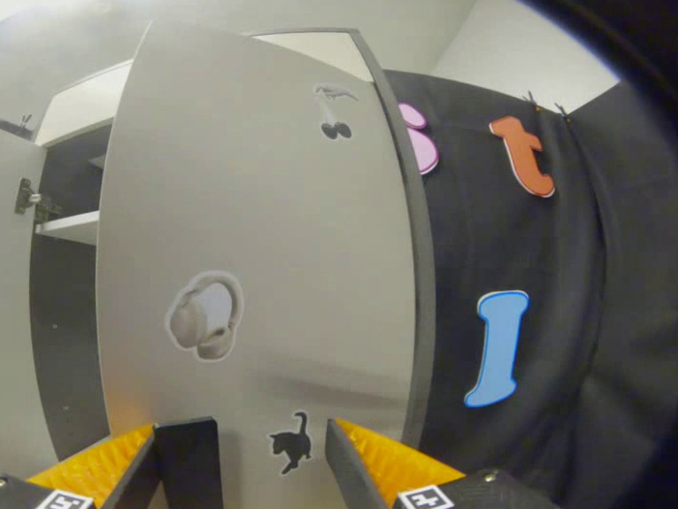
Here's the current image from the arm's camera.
depth of point column 327, row 194: 21.1cm
range to point column 91, row 404: 33.1cm
camera-to-point column 303, row 303 distance: 18.0cm
point column 5, row 260 vs point column 127, row 232 farther: point column 5, row 260
estimated depth of point column 244, row 358: 14.8cm
point column 60, row 108 depth: 28.8cm
dist point column 60, row 108 to point column 127, row 232: 45.2cm
